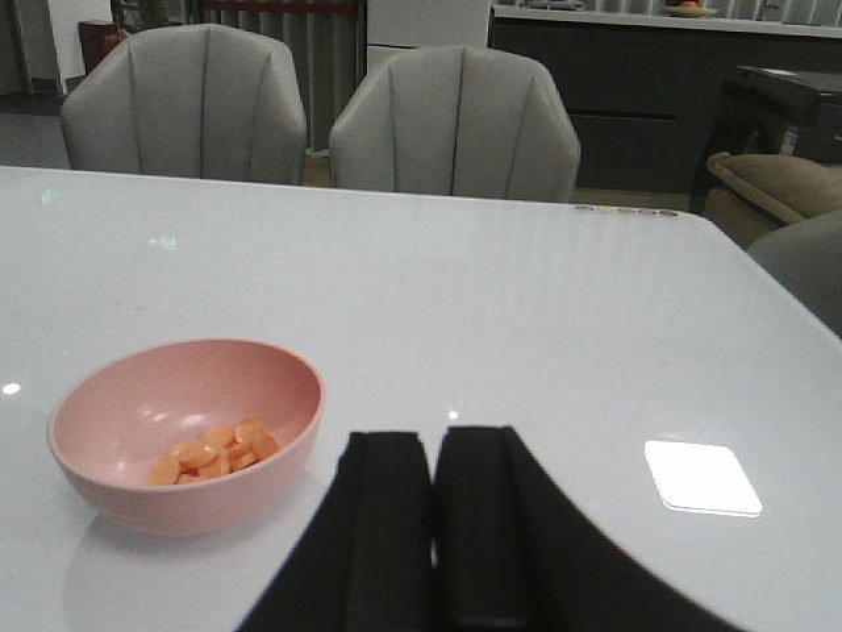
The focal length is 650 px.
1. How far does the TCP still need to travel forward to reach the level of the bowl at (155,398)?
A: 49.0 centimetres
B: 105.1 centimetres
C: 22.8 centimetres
C
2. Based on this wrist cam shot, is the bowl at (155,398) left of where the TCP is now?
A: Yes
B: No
A
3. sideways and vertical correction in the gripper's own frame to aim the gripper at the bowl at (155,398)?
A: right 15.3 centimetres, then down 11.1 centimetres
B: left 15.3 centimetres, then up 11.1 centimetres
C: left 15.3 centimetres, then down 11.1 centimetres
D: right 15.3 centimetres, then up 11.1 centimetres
C
